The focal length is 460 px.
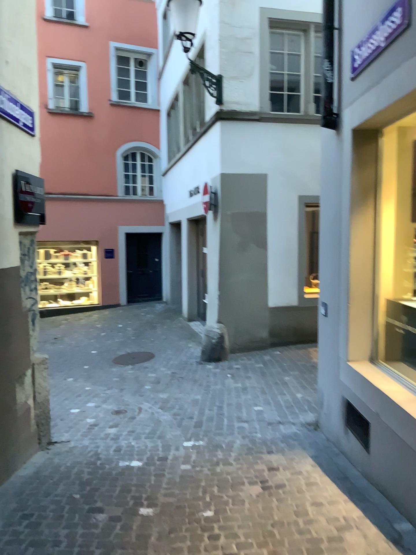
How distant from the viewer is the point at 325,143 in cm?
383

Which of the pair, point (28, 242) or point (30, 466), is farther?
point (28, 242)

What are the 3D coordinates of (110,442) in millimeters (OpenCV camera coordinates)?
(-838, 1482, 4027)

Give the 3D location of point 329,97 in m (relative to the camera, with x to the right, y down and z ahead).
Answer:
(0.96, -1.36, 3.64)

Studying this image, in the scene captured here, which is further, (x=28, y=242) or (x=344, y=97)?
(x=28, y=242)

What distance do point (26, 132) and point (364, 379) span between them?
3104 mm

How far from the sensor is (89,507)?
2.79 m

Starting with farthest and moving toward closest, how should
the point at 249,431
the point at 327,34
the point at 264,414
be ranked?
1. the point at 264,414
2. the point at 249,431
3. the point at 327,34

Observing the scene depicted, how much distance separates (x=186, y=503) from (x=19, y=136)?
289 cm

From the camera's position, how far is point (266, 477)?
3.19 metres

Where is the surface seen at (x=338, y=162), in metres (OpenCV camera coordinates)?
(1.01, -0.84, 3.57)

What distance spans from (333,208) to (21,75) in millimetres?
2583

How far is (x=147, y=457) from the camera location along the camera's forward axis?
12.0 feet

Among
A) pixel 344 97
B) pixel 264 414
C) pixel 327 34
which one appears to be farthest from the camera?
pixel 264 414

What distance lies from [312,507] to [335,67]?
3.12 metres

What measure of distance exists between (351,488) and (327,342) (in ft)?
4.20

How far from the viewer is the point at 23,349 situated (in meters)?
3.59

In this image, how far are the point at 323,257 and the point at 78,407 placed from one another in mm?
3005

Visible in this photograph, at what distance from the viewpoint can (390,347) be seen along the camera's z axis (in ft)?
11.4

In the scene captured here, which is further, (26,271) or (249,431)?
(249,431)

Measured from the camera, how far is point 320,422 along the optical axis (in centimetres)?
410

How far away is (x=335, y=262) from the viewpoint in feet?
11.9

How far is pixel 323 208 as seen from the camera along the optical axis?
12.9 ft
